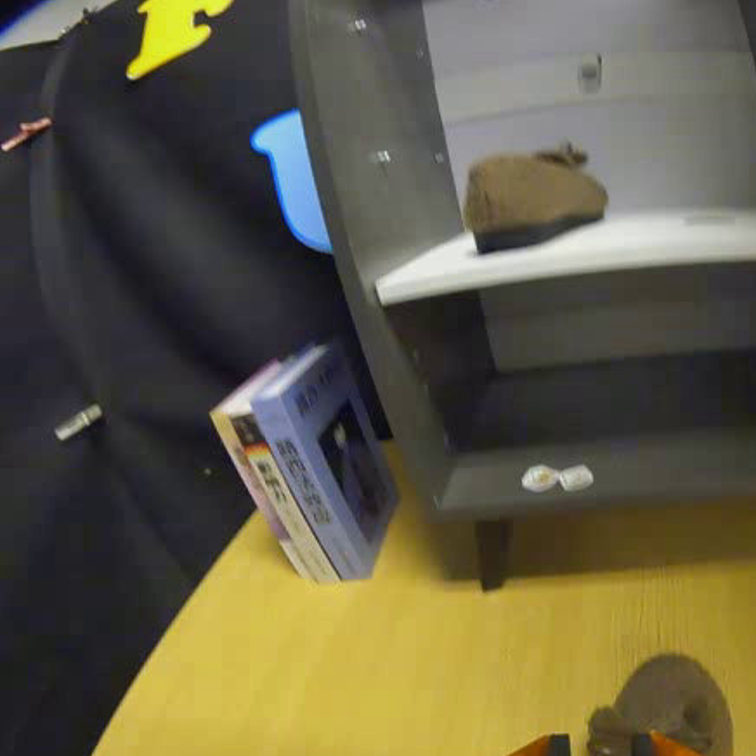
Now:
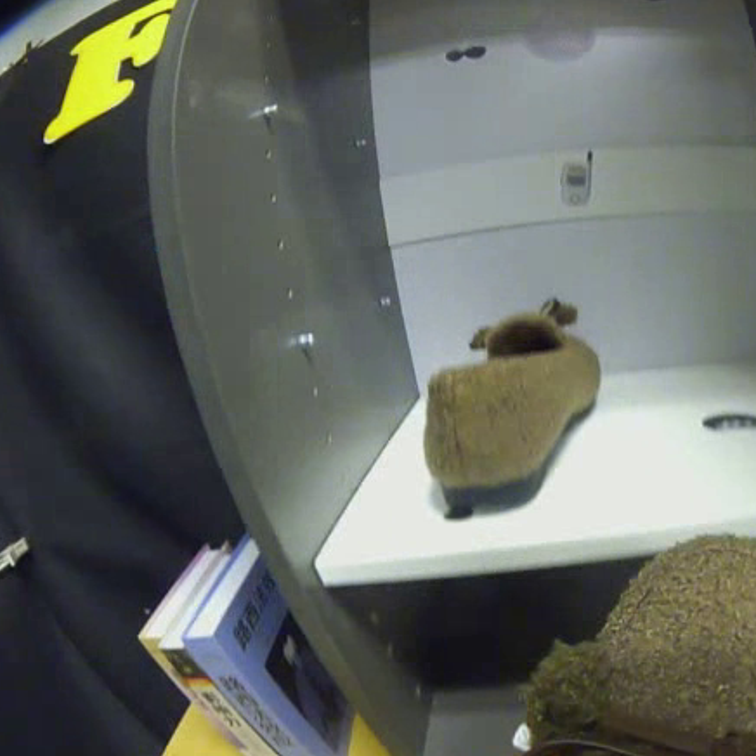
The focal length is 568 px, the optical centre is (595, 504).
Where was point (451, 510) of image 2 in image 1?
[481, 249]
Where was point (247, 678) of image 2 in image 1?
[301, 444]
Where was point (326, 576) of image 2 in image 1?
[385, 295]
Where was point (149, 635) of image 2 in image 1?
[220, 409]
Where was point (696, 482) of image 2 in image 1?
[676, 243]
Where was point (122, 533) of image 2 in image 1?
[194, 391]
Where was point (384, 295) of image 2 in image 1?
[438, 153]
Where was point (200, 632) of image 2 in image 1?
[270, 396]
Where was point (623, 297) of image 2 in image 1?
[630, 154]
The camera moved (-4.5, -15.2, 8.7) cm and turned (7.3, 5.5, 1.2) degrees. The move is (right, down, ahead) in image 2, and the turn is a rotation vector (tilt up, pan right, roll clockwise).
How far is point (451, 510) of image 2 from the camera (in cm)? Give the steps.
In image 1: (481, 249)
Lens distortion: too large to triangulate
Depth by eye ≈ 28.2 cm
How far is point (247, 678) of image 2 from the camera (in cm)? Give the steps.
In image 1: (301, 444)
Lens distortion: too large to triangulate
Depth by eye ≈ 35.2 cm
